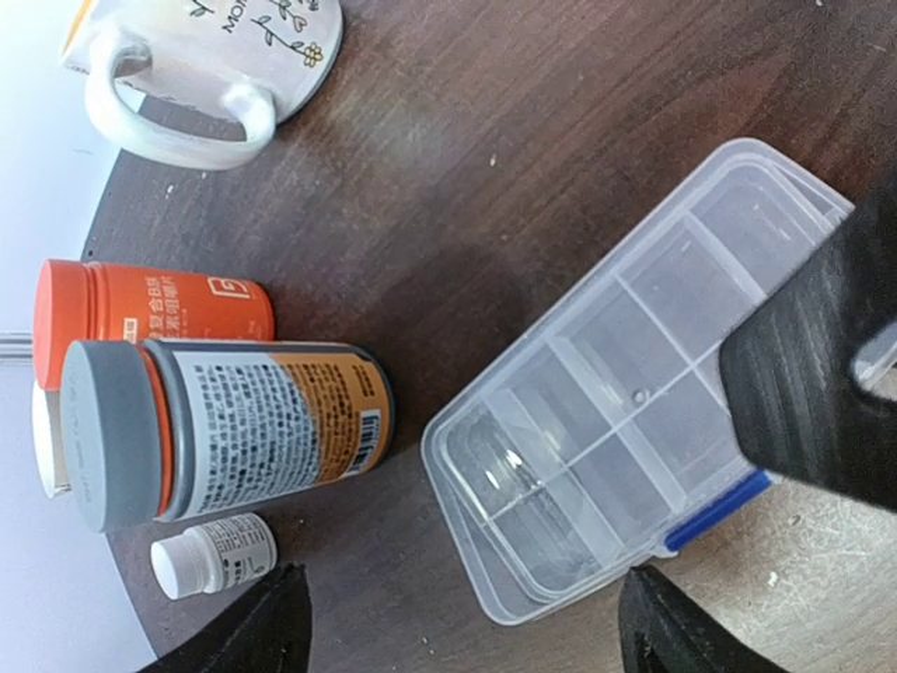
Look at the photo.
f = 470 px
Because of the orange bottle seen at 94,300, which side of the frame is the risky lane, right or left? Left
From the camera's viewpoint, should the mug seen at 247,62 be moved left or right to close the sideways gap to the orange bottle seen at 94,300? Left
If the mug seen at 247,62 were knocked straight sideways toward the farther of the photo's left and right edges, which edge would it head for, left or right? Right
